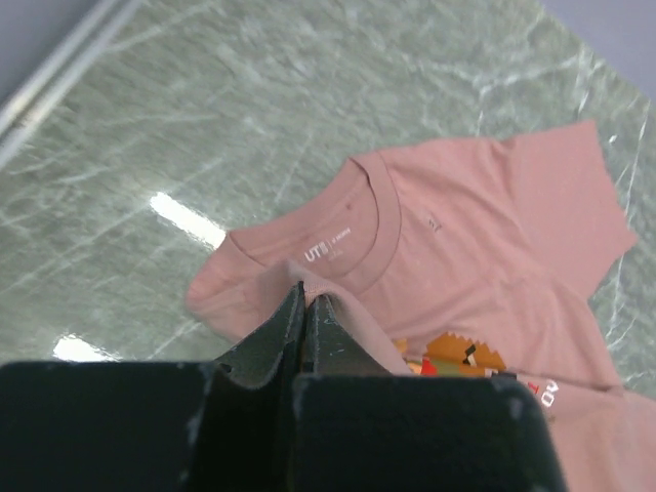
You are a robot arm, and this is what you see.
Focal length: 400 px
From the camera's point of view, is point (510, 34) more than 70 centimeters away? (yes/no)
No

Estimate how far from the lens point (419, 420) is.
It's 3.1 centimeters away.

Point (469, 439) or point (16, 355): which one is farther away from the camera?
Point (16, 355) is more distant.

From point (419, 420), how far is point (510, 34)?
They're about 55.3 centimeters apart.

